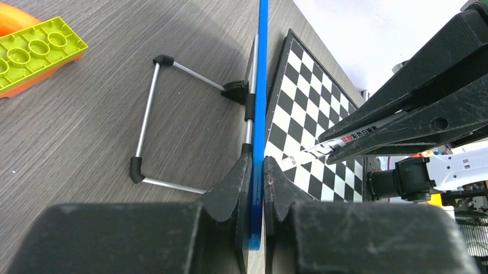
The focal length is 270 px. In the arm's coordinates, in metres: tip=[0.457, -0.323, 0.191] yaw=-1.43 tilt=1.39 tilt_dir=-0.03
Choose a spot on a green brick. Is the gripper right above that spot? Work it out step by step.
Green brick: pixel (40, 47)
Going straight down, the gripper lands at: (142, 201)
Error right in the picture ≈ -0.116 m
Error up in the picture ≈ 0.103 m
Picture right, in the arm's axes = (cos(yaw), sin(yaw)) = (cos(-1.43), sin(-1.43)) = (0.140, -0.990)
Picture up, in the arm's axes = (-sin(yaw), cos(yaw)) = (0.990, 0.140)
Move = error right × picture right + error up × picture up = -0.116 × (0.140, -0.990) + 0.103 × (0.990, 0.140) = (0.086, 0.129) m
New position = tip + move = (0.457, -0.323) + (0.086, 0.129) = (0.543, -0.194) m
Distance to move = √(0.086² + 0.129²) = 0.155 m
Lined up (within 0.02 m)? 0.155 ≥ 0.02, so no
